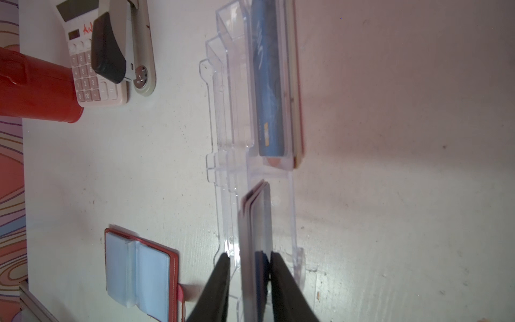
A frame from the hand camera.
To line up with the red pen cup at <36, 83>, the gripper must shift left.
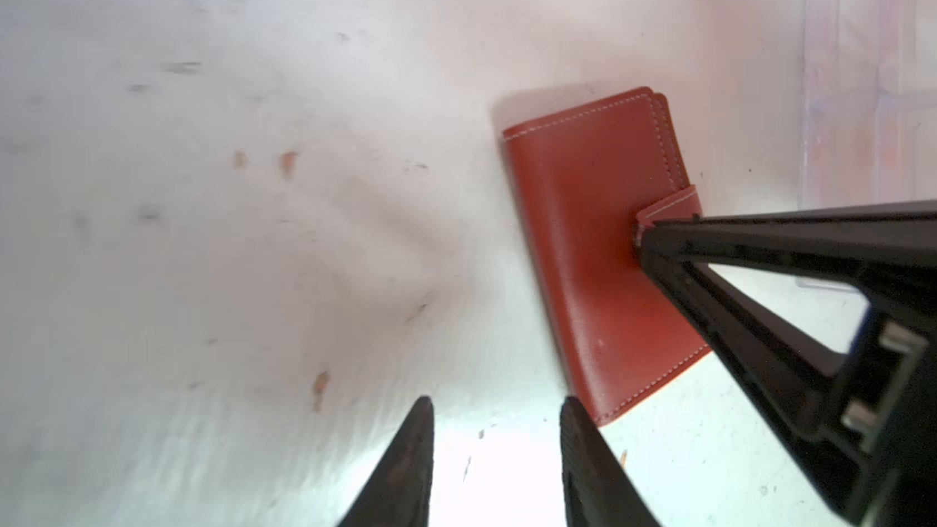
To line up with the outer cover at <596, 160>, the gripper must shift right.
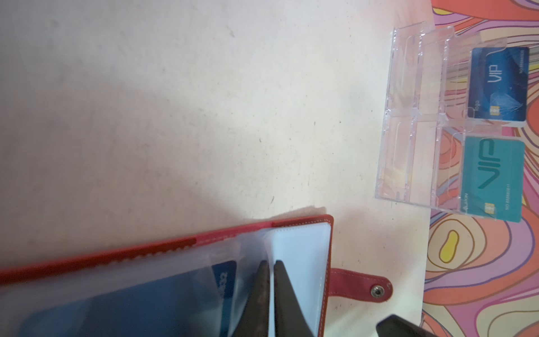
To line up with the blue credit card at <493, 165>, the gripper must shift right.
